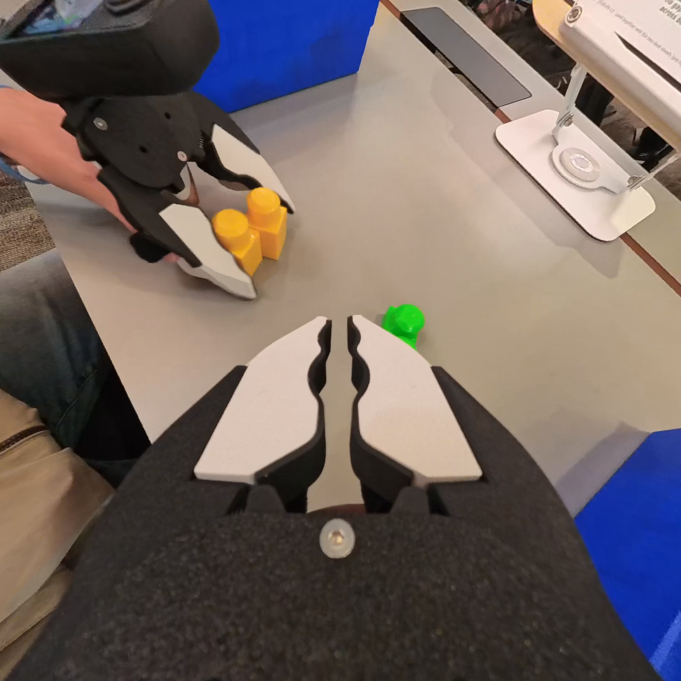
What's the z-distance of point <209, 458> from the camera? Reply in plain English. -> The camera is 66 millimeters from point <209, 458>.
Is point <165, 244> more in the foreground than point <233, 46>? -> Yes.
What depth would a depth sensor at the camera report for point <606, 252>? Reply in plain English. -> 370 millimeters, roughly.
